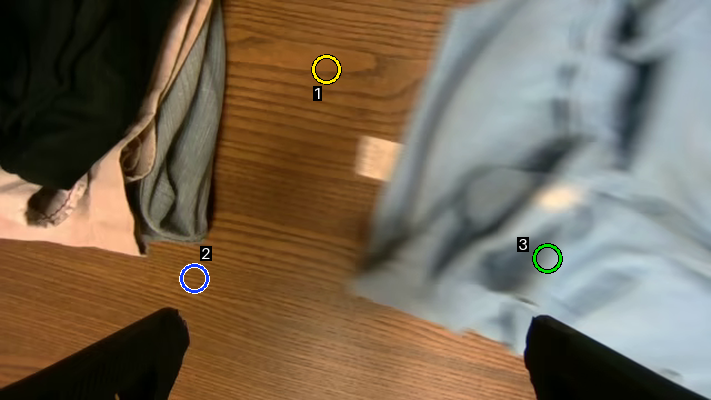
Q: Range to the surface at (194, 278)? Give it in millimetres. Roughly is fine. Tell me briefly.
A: About 274 mm from the camera.
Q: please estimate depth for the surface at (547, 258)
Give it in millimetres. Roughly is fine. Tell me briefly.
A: Roughly 236 mm from the viewpoint.
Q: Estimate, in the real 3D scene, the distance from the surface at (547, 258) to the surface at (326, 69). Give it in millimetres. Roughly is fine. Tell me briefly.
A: Estimated: 191 mm.
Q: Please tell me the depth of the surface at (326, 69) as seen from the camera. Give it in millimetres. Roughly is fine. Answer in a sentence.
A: It's about 235 mm away.
